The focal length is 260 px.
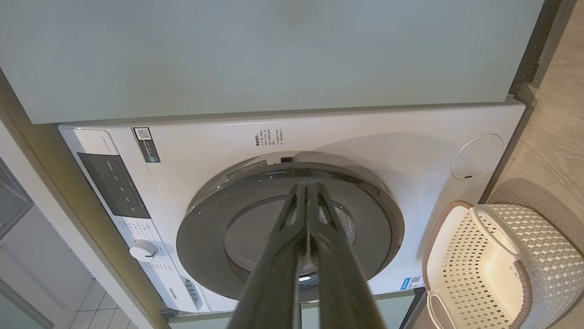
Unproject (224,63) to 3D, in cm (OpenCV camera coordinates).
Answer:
(-9.2, -13.8, 36.1)

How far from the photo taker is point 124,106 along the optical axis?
385mm

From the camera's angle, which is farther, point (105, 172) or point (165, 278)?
point (165, 278)

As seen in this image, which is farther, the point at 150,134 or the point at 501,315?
the point at 501,315

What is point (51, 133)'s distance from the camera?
1.395 ft

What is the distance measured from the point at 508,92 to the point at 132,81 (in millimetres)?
599

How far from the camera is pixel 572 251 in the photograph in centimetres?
36.4

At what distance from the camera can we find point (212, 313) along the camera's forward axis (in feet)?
2.458

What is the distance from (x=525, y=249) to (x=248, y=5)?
0.520 metres

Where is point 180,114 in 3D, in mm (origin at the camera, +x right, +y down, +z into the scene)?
(-164, -74, 396)

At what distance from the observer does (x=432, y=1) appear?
0.329 meters

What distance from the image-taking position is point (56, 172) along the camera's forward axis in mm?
439

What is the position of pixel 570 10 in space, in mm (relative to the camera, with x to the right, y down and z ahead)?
(443, -246, 358)

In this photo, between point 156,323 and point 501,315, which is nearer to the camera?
point 501,315

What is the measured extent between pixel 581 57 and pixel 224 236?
0.681 metres

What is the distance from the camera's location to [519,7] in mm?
337

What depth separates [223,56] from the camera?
0.356 metres

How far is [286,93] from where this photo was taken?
1.276 ft

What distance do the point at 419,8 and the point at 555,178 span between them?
377mm

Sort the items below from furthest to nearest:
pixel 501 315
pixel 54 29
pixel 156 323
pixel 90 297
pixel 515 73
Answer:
pixel 90 297
pixel 156 323
pixel 501 315
pixel 515 73
pixel 54 29

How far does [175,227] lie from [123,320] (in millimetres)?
1239

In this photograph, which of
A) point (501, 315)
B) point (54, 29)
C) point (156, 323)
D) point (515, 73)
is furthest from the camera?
point (156, 323)

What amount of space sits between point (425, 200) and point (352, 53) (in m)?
0.359
